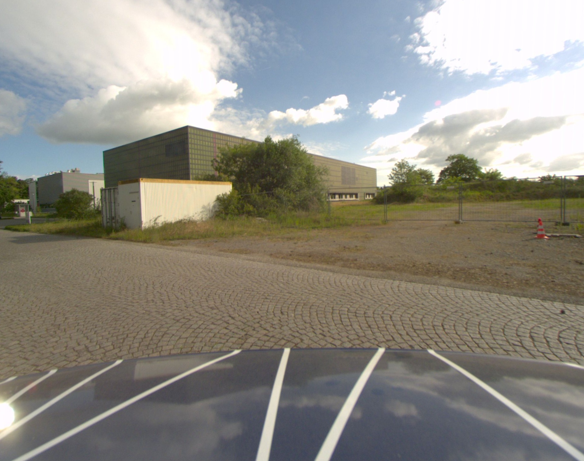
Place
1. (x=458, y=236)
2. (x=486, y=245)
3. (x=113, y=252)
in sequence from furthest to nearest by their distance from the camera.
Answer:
(x=458, y=236)
(x=113, y=252)
(x=486, y=245)

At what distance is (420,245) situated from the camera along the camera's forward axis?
911 cm

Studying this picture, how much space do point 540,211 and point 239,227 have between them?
22497 mm

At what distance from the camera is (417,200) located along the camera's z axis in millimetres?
48480

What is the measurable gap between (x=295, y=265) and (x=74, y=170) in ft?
261

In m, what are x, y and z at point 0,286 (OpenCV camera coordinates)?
(-6.43, 1.23, 6.17)

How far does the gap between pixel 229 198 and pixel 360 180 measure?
6281 centimetres

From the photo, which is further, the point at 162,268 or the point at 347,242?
the point at 347,242

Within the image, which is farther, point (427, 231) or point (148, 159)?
point (148, 159)

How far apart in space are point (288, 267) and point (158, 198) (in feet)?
34.0

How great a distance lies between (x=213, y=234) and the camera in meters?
12.7

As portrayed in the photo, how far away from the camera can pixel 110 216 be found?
15820 mm

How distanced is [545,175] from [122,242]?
9313 cm

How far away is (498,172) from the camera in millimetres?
65250

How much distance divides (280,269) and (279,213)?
12036 mm

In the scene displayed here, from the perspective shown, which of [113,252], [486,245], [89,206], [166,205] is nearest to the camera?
[486,245]

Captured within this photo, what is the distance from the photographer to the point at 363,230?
1328 centimetres

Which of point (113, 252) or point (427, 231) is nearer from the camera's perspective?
point (113, 252)

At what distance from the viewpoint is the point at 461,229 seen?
40.3 ft

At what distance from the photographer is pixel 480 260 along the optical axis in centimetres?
698

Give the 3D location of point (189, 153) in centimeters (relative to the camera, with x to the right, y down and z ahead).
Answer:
(-1188, -889, 3149)

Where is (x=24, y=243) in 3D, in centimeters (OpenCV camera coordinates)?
(-1263, 58, 1307)

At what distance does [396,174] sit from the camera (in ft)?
163
